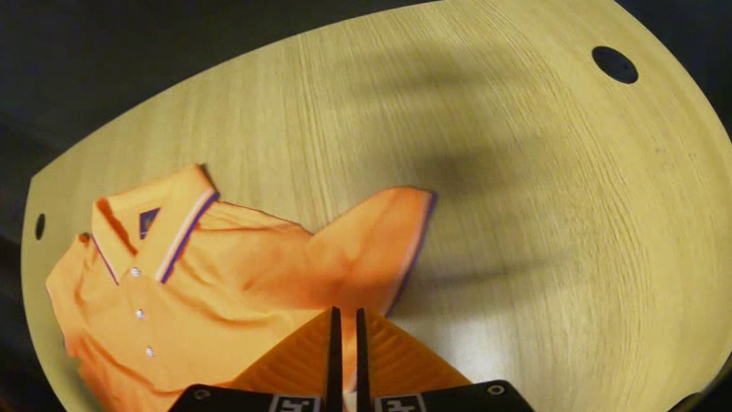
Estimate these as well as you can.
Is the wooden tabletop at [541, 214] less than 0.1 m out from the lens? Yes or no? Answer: no
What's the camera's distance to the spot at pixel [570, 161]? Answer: 0.18 m
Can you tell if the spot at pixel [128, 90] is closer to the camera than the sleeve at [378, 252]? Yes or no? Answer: no
